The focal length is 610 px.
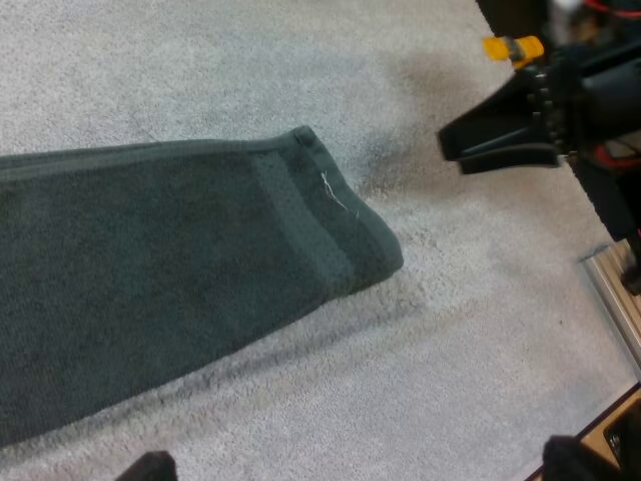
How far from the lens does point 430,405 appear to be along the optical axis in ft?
1.388

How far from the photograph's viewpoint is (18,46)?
0.347 metres

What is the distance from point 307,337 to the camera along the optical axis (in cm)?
39.1

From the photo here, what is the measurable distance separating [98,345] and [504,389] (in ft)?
0.968

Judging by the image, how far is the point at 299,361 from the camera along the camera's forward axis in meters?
0.384

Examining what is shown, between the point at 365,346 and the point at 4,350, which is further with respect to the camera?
the point at 365,346

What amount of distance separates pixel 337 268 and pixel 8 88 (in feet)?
0.710

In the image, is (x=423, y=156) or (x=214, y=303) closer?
(x=214, y=303)

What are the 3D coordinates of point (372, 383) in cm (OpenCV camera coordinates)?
(2.6, 8.8, 40.6)

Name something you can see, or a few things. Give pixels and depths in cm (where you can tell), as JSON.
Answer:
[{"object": "woven band", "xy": [300, 224]}, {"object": "loose white thread", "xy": [330, 189]}, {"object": "dark grey-green towel", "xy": [150, 270], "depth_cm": 33.7}, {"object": "white mat", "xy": [451, 350], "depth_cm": 45.0}]

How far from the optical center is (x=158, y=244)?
0.345 meters

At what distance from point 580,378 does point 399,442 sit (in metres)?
0.195

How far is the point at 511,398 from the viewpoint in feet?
1.514

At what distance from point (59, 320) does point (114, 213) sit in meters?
0.066

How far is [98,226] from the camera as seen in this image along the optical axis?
1.086 feet

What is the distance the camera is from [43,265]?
12.24 inches

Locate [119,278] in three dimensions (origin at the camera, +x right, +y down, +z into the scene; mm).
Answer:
(-114, 14, 327)
